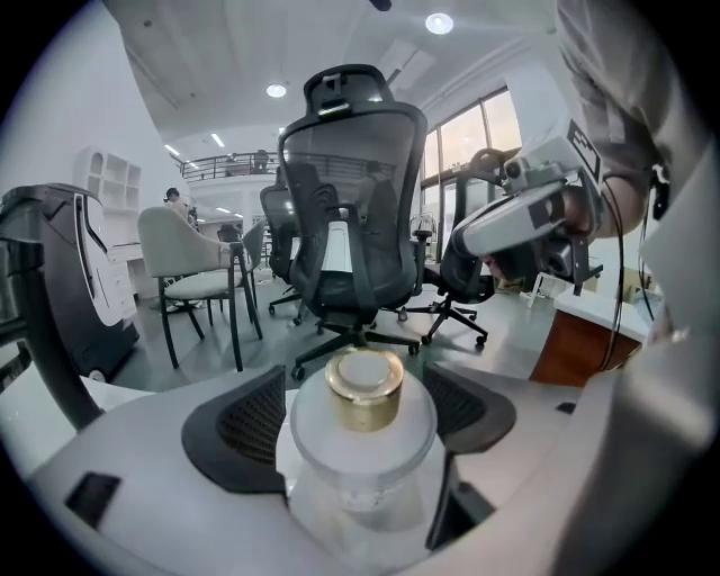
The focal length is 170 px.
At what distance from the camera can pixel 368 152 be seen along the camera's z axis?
1.428 feet

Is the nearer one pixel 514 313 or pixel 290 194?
pixel 290 194

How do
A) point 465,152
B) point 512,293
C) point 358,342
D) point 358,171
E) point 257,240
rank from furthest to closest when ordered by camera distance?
point 465,152 → point 512,293 → point 257,240 → point 358,342 → point 358,171

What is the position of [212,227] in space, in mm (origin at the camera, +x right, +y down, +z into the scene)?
(-5142, -2025, 4646)

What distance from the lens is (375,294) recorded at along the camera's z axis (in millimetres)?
537

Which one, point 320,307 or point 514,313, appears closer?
point 320,307

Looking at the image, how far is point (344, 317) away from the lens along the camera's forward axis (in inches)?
23.44

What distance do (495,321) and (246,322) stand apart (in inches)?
84.24

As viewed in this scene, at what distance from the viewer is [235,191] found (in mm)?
4105

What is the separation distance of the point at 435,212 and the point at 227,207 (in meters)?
6.729

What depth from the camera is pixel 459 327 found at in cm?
119.7

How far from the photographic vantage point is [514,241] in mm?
93

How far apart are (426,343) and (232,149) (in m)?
7.204

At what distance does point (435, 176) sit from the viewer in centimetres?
449.4

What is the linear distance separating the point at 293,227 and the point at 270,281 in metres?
1.653

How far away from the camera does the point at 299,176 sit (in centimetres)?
52.3

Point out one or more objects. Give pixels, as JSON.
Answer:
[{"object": "bottle", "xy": [362, 423]}]

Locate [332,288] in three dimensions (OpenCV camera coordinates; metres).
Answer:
(-0.090, 0.009, 0.556)
